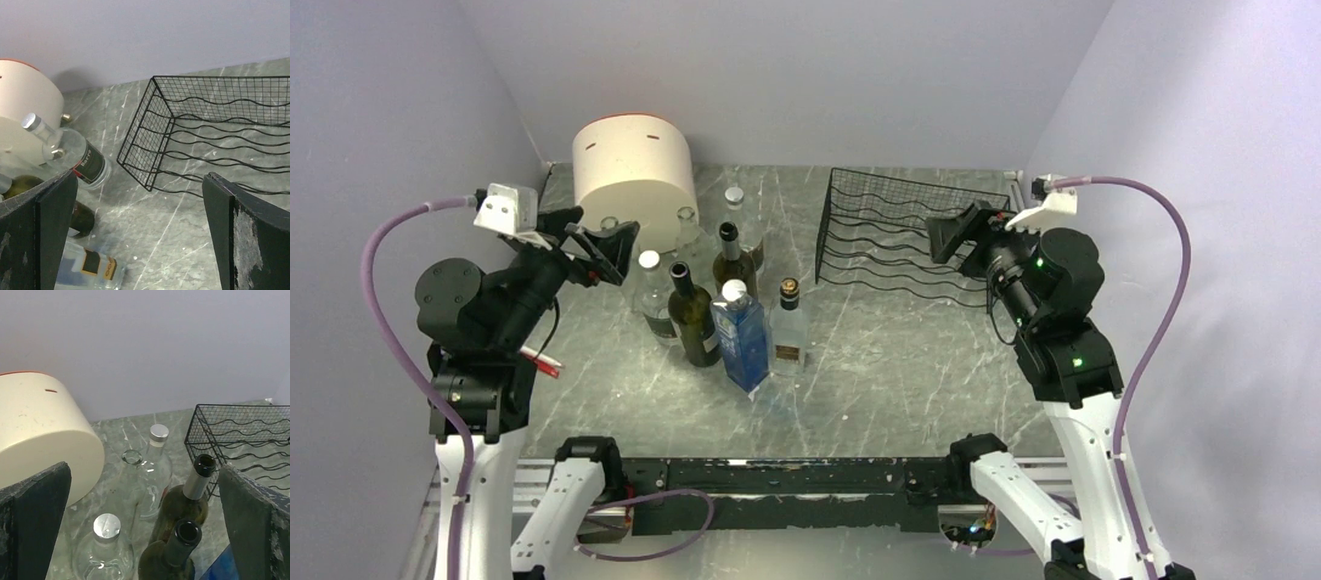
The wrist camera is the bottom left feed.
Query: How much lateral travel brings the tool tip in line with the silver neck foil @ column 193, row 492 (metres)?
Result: Right: 0.060 m
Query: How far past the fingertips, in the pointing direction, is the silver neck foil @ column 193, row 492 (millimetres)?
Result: 88 mm
